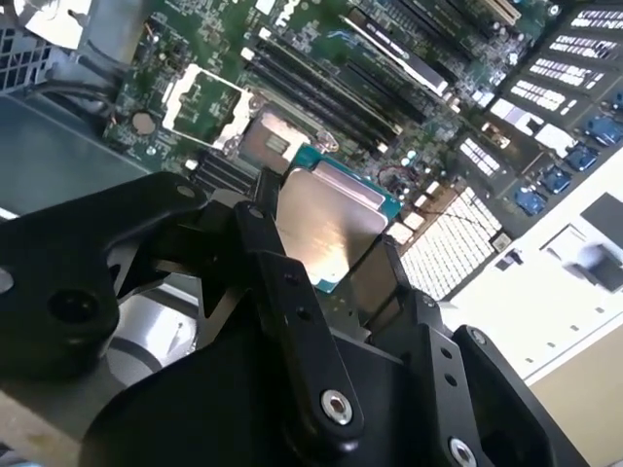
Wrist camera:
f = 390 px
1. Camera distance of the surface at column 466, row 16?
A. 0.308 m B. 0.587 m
A.
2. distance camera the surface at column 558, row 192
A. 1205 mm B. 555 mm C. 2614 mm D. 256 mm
D.
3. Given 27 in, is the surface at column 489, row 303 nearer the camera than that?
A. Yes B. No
A.
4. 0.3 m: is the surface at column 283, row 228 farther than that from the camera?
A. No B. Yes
A.
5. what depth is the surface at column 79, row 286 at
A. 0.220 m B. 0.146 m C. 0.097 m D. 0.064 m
D.
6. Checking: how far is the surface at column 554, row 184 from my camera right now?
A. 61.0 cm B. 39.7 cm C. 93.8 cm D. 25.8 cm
D.
